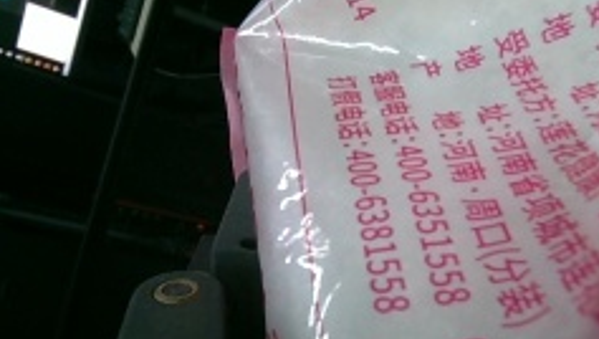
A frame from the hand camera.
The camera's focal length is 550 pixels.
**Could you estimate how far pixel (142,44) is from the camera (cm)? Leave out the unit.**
103.4

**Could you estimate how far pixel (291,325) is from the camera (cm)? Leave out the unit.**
7.2

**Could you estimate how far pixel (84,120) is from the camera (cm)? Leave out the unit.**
184.5

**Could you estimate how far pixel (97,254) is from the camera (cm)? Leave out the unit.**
111.1

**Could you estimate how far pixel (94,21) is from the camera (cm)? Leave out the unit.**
172.8

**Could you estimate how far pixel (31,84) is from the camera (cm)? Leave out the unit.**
179.0

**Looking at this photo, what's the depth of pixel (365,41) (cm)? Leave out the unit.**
9.6

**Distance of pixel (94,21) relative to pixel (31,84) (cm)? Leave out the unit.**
29.5

